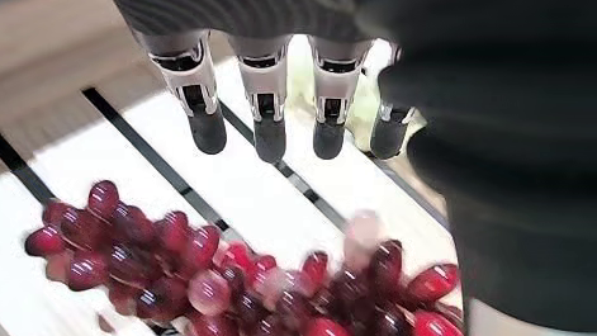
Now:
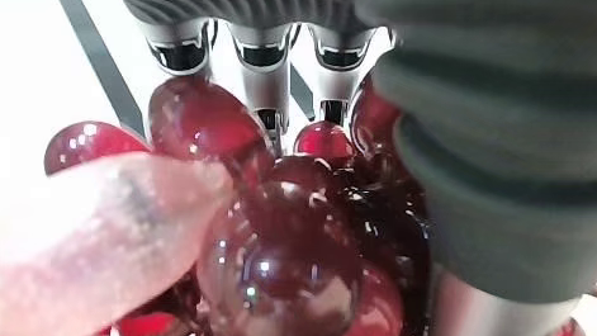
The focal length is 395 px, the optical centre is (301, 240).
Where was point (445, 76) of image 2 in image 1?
on the gripper
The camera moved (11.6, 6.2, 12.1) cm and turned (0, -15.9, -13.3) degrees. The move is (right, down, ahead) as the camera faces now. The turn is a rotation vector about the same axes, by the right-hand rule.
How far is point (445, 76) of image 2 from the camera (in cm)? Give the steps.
In image 1: it moves with the camera, so can't triangulate
Estimated depth ~ 5.7 cm
